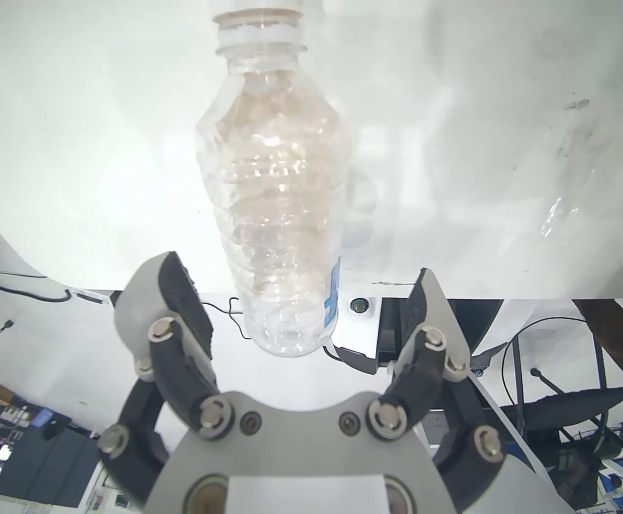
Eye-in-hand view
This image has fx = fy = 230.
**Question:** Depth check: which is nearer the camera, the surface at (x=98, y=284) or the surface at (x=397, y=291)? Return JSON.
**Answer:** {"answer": "surface at (x=397, y=291)"}

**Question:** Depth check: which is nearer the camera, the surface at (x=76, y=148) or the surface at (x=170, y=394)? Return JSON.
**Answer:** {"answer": "surface at (x=170, y=394)"}

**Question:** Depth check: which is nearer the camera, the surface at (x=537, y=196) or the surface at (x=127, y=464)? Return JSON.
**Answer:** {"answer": "surface at (x=127, y=464)"}

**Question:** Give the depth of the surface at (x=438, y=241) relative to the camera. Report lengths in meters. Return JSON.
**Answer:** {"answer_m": 0.162}

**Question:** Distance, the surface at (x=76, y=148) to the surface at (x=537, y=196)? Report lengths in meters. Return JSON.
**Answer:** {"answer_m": 0.290}

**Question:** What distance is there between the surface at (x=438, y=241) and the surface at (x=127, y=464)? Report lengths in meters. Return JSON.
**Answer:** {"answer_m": 0.190}

